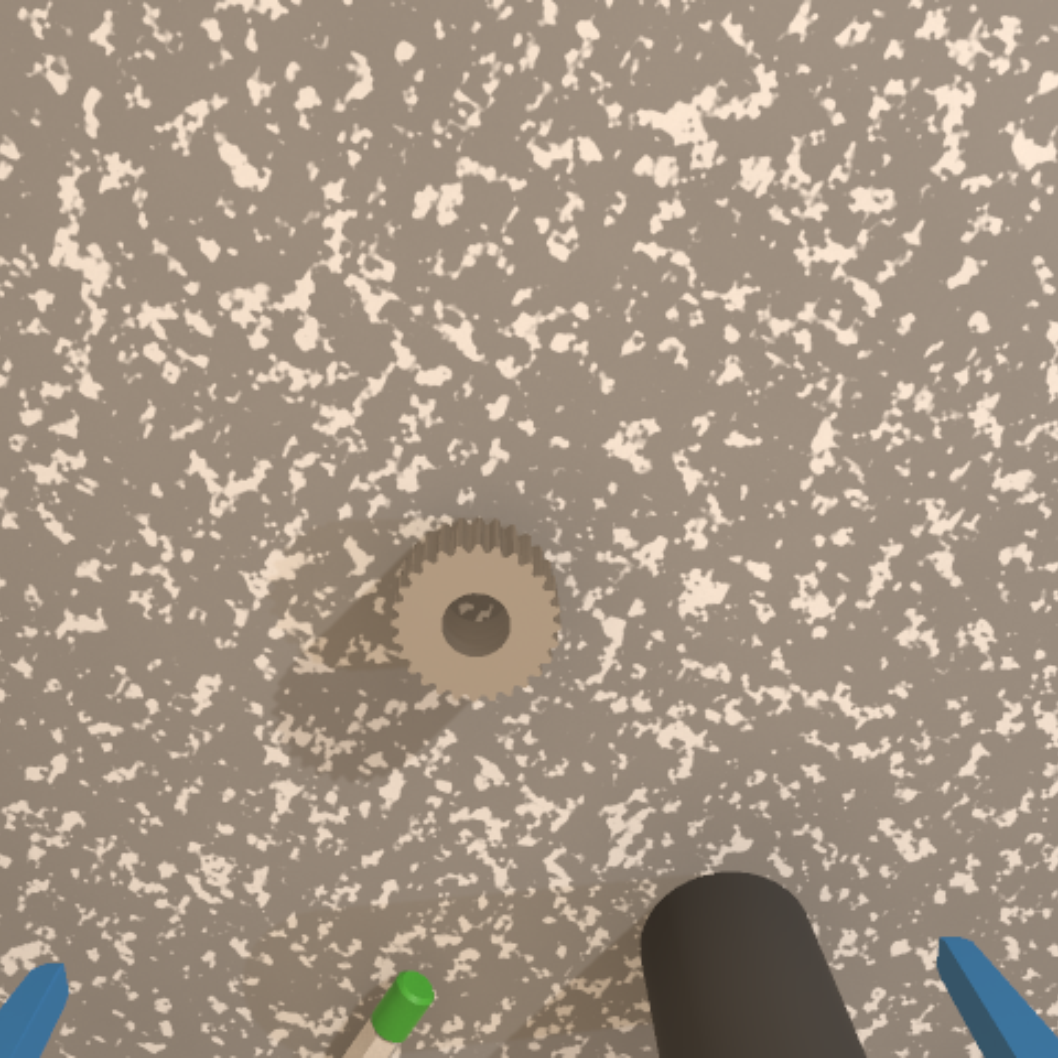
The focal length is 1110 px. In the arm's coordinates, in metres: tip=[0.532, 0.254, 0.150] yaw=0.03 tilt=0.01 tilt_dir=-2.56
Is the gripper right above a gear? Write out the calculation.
Gear: at (468, 642)
Going straight down, the gripper lands at: (497, 614)
Error right in the image ≈ -0.006 m
Error up in the image ≈ -0.001 m
Image right, in the arm's axes = (cos(yaw), sin(yaw)) = (cos(0.03), sin(0.03)) = (1.000, 0.030)
Image up, in the arm's axes = (-sin(yaw), cos(yaw)) = (-0.030, 1.000)
Move = error right × image right + error up × image up = -0.006 × (1.000, 0.030) + (-0.001) × (-0.030, 1.000) = (-0.006, -0.001) m
New position = tip + move = (0.532, 0.254) + (-0.006, -0.001) = (0.526, 0.253) m
Length of the move = √((-0.006)² + (-0.001)²) = 0.006 m
Lined up (within 0.02 m)? 0.006 < 0.02, so yes
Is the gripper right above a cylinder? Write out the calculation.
Cylinder: at (741, 975)
Going straight down, the gripper lands at: (497, 614)
Error right in the image ≈ 0.046 m
Error up in the image ≈ -0.064 m
Image right, in the arm's axes = (cos(yaw), sin(yaw)) = (cos(0.03), sin(0.03)) = (1.000, 0.030)
Image up, in the arm's axes = (-sin(yaw), cos(yaw)) = (-0.030, 1.000)
Move = error right × image right + error up × image up = 0.046 × (1.000, 0.030) + (-0.064) × (-0.030, 1.000) = (0.048, -0.063) m
New position = tip + move = (0.532, 0.254) + (0.048, -0.063) = (0.580, 0.191) m
Length of the move = √(0.048² + (-0.063)²) = 0.079 m
Lined up (within 0.02 m)? 0.079 ≥ 0.02, so no
